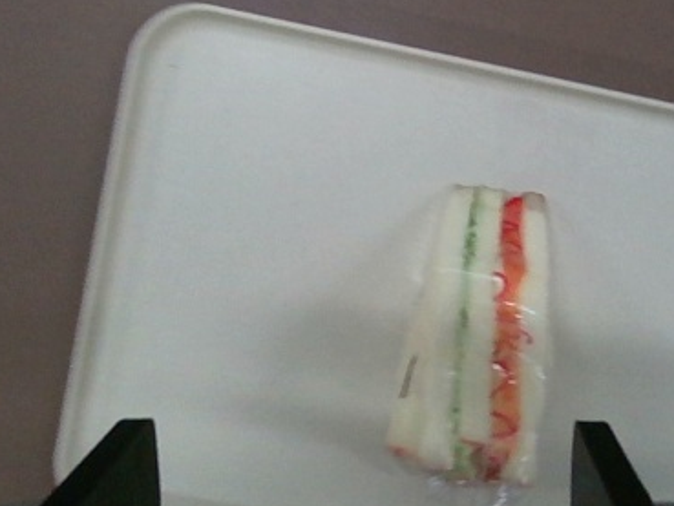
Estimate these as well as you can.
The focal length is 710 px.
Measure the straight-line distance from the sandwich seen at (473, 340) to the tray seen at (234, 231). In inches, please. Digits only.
5.3
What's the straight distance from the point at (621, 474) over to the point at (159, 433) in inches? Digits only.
11.9
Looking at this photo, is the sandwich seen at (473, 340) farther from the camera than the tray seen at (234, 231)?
no
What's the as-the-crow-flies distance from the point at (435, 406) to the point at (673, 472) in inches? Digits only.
6.0
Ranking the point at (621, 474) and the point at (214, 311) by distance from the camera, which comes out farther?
point at (214, 311)
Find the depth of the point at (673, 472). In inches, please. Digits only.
14.1
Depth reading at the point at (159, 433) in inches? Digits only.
15.1
